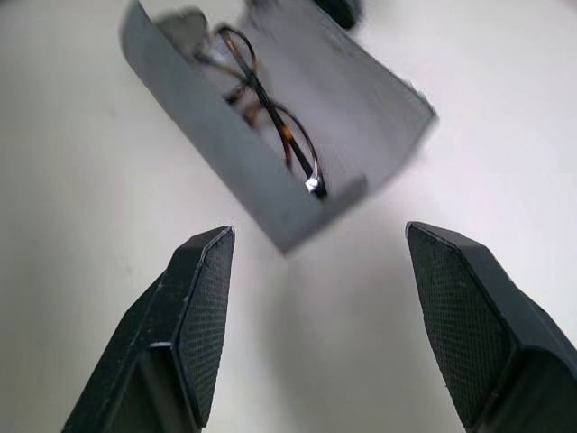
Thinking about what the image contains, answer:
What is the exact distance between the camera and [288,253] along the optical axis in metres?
0.166

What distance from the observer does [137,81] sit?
0.212 metres

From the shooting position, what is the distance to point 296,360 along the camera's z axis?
5.37 inches

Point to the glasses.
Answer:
(261, 100)

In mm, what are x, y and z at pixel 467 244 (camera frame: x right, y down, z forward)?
(39, 6, 76)

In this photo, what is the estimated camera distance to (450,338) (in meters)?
0.074

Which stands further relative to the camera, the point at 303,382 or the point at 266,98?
the point at 266,98

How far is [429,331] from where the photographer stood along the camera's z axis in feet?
0.277

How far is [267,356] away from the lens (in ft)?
0.447

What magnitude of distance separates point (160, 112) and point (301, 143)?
84mm

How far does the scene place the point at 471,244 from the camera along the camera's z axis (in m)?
0.076

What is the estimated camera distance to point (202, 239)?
0.086 m

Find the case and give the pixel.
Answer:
[225, 136]

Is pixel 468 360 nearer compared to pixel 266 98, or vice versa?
pixel 468 360

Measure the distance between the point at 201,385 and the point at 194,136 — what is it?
0.145m

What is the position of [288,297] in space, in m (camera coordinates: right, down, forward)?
(0.002, 0.035, 0.153)

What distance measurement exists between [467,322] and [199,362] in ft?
0.170

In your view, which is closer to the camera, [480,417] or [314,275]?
[480,417]

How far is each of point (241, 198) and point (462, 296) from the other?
0.122 metres
